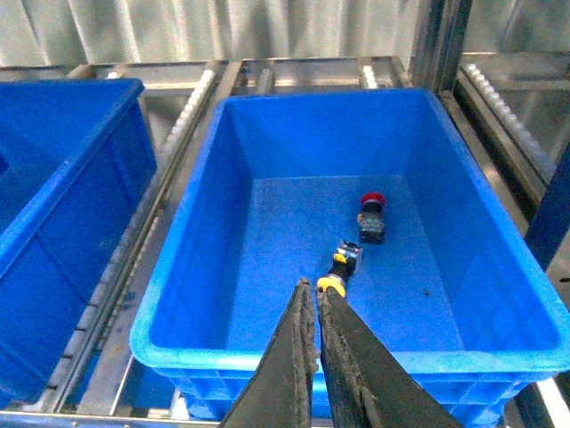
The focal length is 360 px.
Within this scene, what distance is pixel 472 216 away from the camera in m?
0.38

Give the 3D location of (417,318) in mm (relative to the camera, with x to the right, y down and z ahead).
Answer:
(163, 124, 436)

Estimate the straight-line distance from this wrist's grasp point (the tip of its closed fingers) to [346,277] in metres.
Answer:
0.39

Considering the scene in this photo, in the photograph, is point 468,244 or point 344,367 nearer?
point 344,367

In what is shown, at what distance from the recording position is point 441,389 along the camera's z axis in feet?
0.89

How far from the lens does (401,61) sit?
1013 millimetres

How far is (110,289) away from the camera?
49.9cm

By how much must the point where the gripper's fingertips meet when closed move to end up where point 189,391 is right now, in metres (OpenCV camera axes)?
(-0.090, 0.126, 0.201)

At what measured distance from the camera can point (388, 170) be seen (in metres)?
0.64

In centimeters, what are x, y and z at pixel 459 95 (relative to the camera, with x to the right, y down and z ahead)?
(44.4, -31.4, 90.0)

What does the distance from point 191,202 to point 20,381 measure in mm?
265

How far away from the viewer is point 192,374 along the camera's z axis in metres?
0.27

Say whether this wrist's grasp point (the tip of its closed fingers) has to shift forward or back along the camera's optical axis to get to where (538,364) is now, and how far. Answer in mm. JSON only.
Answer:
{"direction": "forward", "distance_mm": 135}

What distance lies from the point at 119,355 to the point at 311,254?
282 mm

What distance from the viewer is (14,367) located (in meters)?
0.37

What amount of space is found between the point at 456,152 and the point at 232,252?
0.32 metres

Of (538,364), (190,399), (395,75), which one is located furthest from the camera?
(395,75)

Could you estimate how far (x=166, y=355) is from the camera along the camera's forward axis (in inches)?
10.30

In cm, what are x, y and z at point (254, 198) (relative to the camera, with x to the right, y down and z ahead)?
(-5.6, -3.6, 64.4)

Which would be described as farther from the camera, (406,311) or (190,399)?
(406,311)

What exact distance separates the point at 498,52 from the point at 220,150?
0.94m

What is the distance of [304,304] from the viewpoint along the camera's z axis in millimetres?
88

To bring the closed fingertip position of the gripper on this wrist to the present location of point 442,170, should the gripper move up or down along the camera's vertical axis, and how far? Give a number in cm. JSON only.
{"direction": "up", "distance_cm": 8.7}

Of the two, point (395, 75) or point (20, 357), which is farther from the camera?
point (395, 75)

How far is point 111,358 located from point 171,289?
7.19 inches

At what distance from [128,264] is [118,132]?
206 millimetres

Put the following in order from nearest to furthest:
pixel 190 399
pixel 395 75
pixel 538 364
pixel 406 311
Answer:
1. pixel 538 364
2. pixel 190 399
3. pixel 406 311
4. pixel 395 75
